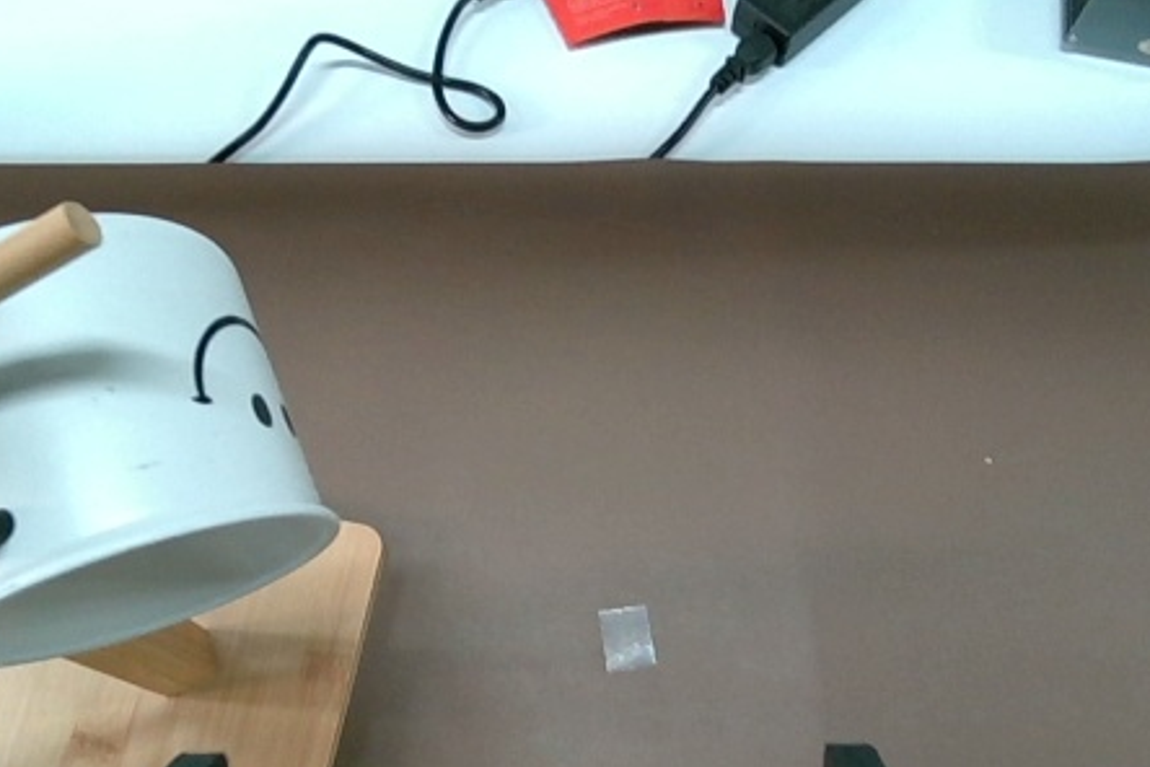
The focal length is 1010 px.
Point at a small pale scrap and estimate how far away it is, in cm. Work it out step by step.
Location: (625, 628)
Opposite edges: (622, 606), (632, 670)
Size in pixels = √((632 - 622)² + (670 - 606)²) = 65 px
Actual size ≈ 3.1 cm
Distance from the camera = focal length · actual size / size in pixels = 1010 · 3.1 / 65 = 48.2 cm
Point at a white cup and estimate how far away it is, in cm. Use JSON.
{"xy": [107, 408], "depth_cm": 22.1}
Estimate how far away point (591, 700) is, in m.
0.476
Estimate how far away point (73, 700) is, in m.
0.459
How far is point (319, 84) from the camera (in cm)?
62.5
